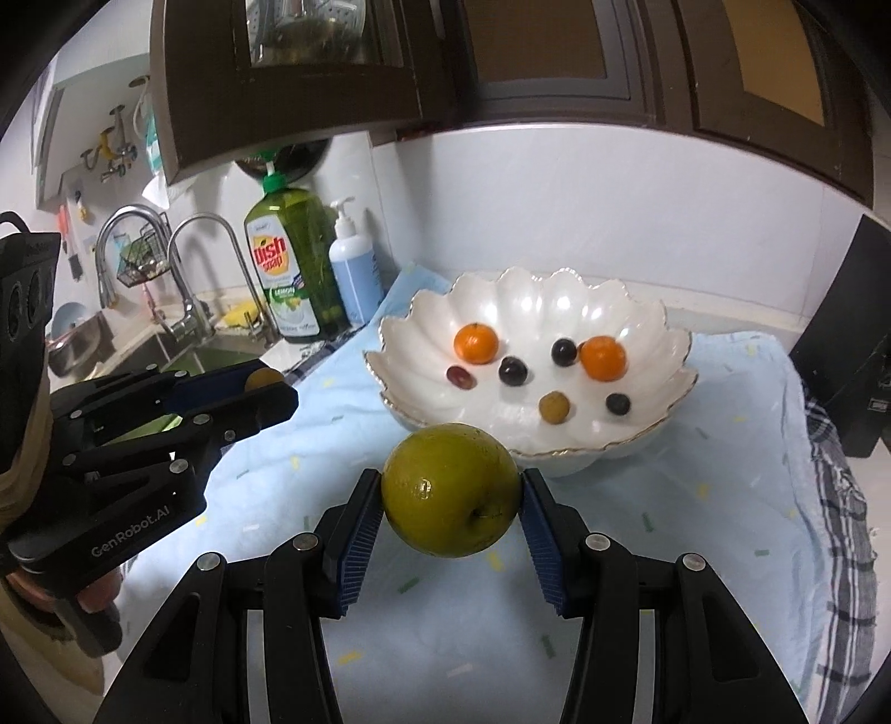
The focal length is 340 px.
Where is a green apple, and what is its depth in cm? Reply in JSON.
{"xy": [451, 490], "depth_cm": 9.6}
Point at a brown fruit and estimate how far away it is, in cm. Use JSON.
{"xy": [265, 378], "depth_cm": 14.5}
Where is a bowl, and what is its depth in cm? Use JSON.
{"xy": [662, 334], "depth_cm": 27.4}
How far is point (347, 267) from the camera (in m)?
0.410
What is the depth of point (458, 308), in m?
0.388
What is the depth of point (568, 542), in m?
0.075
